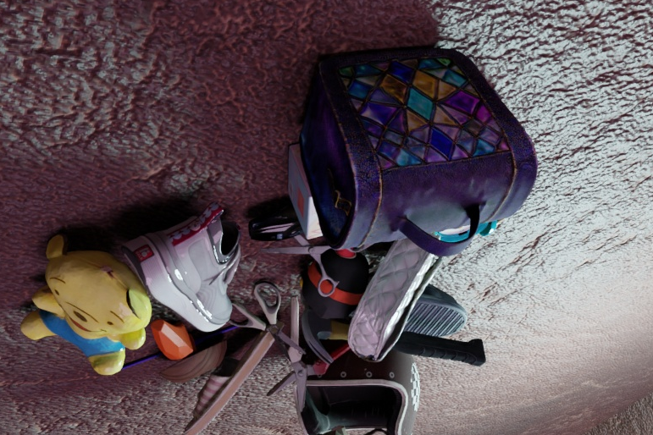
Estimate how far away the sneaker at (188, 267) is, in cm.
98.5
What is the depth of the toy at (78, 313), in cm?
94.2
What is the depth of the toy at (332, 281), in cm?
113.2
